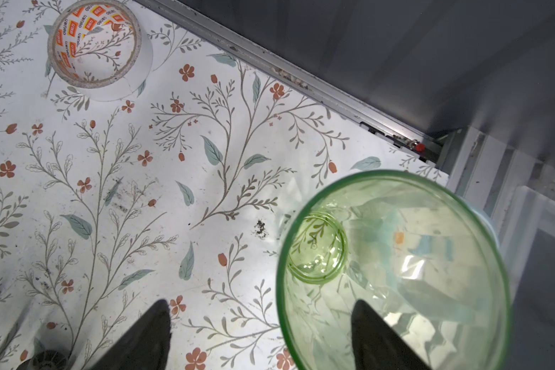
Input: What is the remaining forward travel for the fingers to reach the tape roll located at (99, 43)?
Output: Approximately 0.226m.
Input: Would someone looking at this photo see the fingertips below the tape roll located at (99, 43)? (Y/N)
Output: Y.
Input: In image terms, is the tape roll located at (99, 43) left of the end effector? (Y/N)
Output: Y
